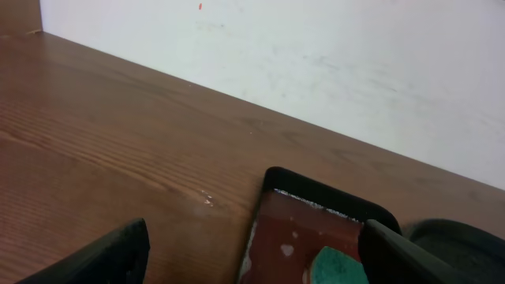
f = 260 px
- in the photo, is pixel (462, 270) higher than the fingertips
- No.
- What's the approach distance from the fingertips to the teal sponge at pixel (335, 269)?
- 10.3 cm.
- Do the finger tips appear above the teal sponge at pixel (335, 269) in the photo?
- Yes.
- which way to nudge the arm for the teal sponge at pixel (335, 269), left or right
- Right.
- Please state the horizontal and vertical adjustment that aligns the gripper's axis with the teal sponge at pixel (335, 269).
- 8.3 cm to the right, then 15.5 cm down.
